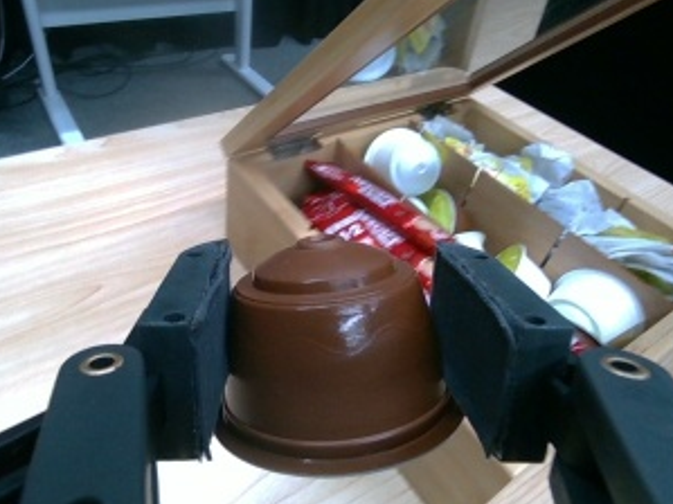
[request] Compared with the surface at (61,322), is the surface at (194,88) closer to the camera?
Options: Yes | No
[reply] No
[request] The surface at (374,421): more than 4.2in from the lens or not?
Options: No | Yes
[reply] No
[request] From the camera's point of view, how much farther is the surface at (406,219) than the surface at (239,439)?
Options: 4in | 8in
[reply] 8in
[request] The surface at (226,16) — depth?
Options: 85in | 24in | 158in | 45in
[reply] 85in
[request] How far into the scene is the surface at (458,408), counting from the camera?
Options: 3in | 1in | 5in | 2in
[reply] 3in
